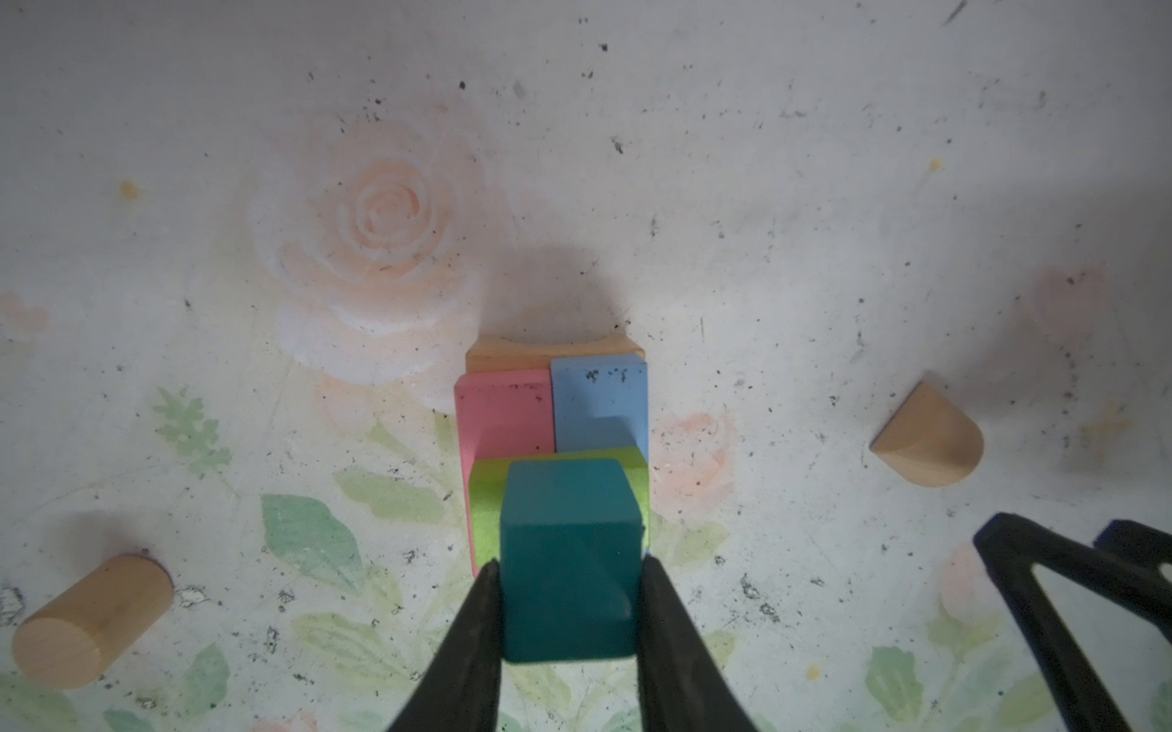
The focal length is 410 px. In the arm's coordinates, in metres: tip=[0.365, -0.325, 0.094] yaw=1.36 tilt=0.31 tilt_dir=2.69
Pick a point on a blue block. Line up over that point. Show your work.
Blue block: at (571, 522)
Going straight down, the gripper lands at: (568, 590)
Gap right in the image ≈ 0.000 m
Gap up in the image ≈ 0.020 m
Image right, in the arm's axes = (cos(yaw), sin(yaw)) = (cos(1.36), sin(1.36)) = (0.209, 0.978)
Image up, in the arm's axes = (-sin(yaw), cos(yaw)) = (-0.978, 0.209)
Move = gap right * image right + gap up * image up = 0.000 * (0.209, 0.978) + 0.020 * (-0.978, 0.209) = (-0.020, 0.004) m
Target = tip + move = (0.365, -0.325) + (-0.020, 0.004) = (0.345, -0.321) m
Length of the move = sqrt((-0.020)^2 + 0.004^2) = 0.02040 m
Lined up to begin with (within 0.02 m)? 0.02040 >= 0.02, so no
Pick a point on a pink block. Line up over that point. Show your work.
Pink block: at (502, 400)
Going straight down, the gripper lands at: (568, 590)
Gap right in the image ≈ -0.016 m
Gap up in the image ≈ 0.033 m
Image right, in the arm's axes = (cos(yaw), sin(yaw)) = (cos(1.36), sin(1.36)) = (0.209, 0.978)
Image up, in the arm's axes = (-sin(yaw), cos(yaw)) = (-0.978, 0.209)
Move = gap right * image right + gap up * image up = -0.016 * (0.209, 0.978) + 0.033 * (-0.978, 0.209) = (-0.036, -0.009) m
Target = tip + move = (0.365, -0.325) + (-0.036, -0.009) = (0.329, -0.334) m
Length of the move = sqrt((-0.036)^2 + (-0.009)^2) = 0.037 m
Lined up to begin with (within 0.02 m)? 0.037 >= 0.02, so no
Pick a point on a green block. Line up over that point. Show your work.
Green block: at (490, 471)
Going straight down, the gripper lands at: (568, 590)
Gap right in the image ≈ -0.020 m
Gap up in the image ≈ 0.015 m
Image right, in the arm's axes = (cos(yaw), sin(yaw)) = (cos(1.36), sin(1.36)) = (0.209, 0.978)
Image up, in the arm's axes = (-sin(yaw), cos(yaw)) = (-0.978, 0.209)
Move = gap right * image right + gap up * image up = -0.020 * (0.209, 0.978) + 0.015 * (-0.978, 0.209) = (-0.019, -0.016) m
Target = tip + move = (0.365, -0.325) + (-0.019, -0.016) = (0.346, -0.341) m
Length of the move = sqrt((-0.019)^2 + (-0.016)^2) = 0.025 m
Lined up to begin with (within 0.02 m)? 0.025 >= 0.02, so no
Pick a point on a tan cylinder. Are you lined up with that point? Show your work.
Tan cylinder: at (87, 638)
Going straight down, the gripper lands at: (568, 590)
Gap right in the image ≈ -0.162 m
Gap up in the image ≈ -0.049 m
Image right, in the arm's axes = (cos(yaw), sin(yaw)) = (cos(1.36), sin(1.36)) = (0.209, 0.978)
Image up, in the arm's axes = (-sin(yaw), cos(yaw)) = (-0.978, 0.209)
Move = gap right * image right + gap up * image up = -0.162 * (0.209, 0.978) + (-0.049) * (-0.978, 0.209) = (0.014, -0.169) m
Target = tip + move = (0.365, -0.325) + (0.014, -0.169) = (0.379, -0.494) m
Length of the move = sqrt(0.014^2 + (-0.169)^2) = 0.170 m
Lined up (within 0.02 m)? 0.170 >= 0.02, so no
